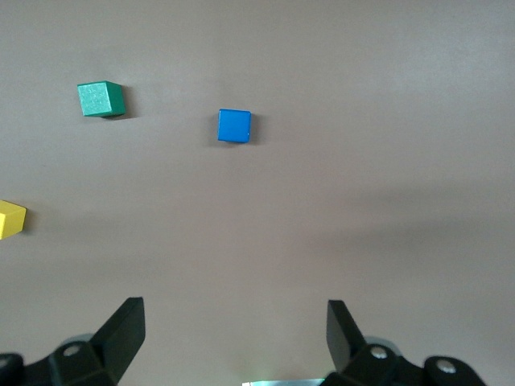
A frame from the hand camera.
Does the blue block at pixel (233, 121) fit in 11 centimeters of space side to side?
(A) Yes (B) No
A
